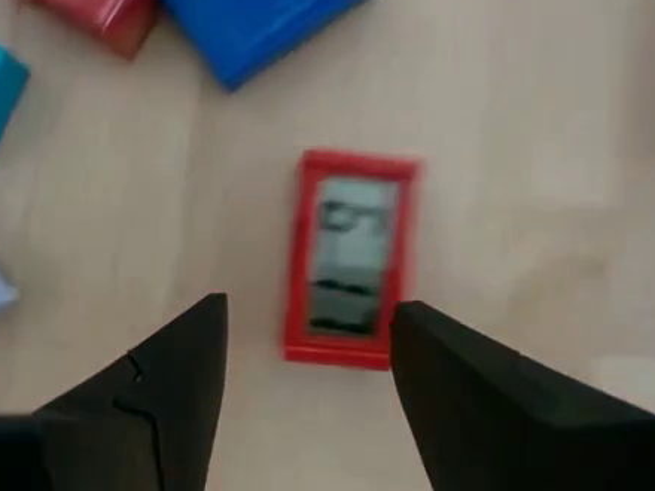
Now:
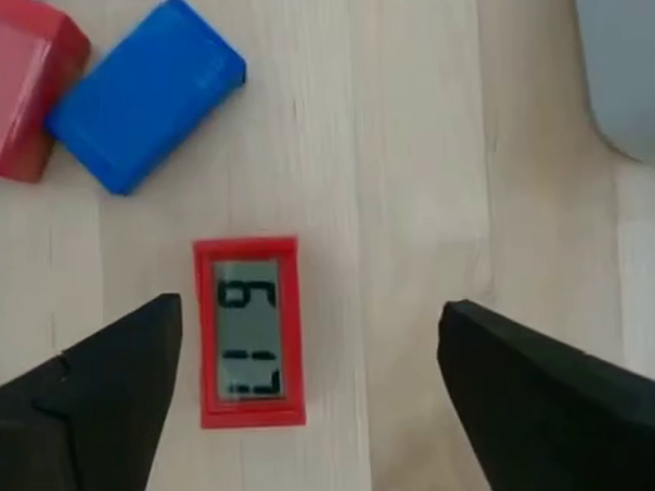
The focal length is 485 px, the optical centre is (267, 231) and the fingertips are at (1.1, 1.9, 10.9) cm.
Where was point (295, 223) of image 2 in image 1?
[413, 152]
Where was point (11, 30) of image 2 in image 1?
out of view
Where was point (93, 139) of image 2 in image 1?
[211, 12]
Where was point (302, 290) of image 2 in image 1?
[411, 223]
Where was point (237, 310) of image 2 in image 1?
[337, 234]
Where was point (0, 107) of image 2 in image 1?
out of view
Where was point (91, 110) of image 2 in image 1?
out of view
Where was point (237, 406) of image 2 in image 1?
[323, 342]
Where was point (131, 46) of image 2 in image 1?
out of view
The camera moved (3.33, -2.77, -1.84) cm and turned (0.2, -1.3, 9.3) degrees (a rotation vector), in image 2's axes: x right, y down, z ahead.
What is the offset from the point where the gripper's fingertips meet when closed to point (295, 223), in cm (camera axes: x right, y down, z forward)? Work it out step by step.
In image 1: (413, 152)
Lens distortion: small
Corrected for the turn = (413, 152) rotated by (-0.2, 1.3, -9.3) degrees = (410, 130)
Shift in x = 410 − 295 = 115 px
Pixels from centre = 410 − 267 = 143 px
Depth = (focal length × move right − pixels from centre × move ahead) / shift = (485 × 3.33 − 143 × (-1.84)) / 115 = (1615.05 − (-263.12)) / 115 = 1878.17 / 115 = 16.3 cm
Right of the camera = (x − centre x) × depth / focal length = (295 − 267) × 16.3 / 485 = 0.9 cm
Down from the camera = (y − centre y) × depth / focal length = (223 − 231) × 16.3 / 485 = -0.3 cm
From the fingertips = (right, down, depth) − fingertips = (0.9, -0.3, 16.3) − (1.1, 1.9, 10.9) = (-0.2, -2.2, 5.4) cm
Between the fingers? no
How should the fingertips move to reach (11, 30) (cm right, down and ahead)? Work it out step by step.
In image 1: out of view, so can't triangulate
Depth by eye ≈ 14.1 cm
Right of the camera = (x − centre x) × depth / focal length = (11 − 267) × 14.1 / 485 = -7.4 cm
Down from the camera = (y − centre y) × depth / focal length = (30 − 231) × 14.1 / 485 = -5.8 cm
From the fingertips = (right, down, depth) − fingertips = (-7.4, -5.8, 14.1) − (1.1, 1.9, 10.9) = (-8.5, -7.7, 3.2) cm
Between the fingers? no
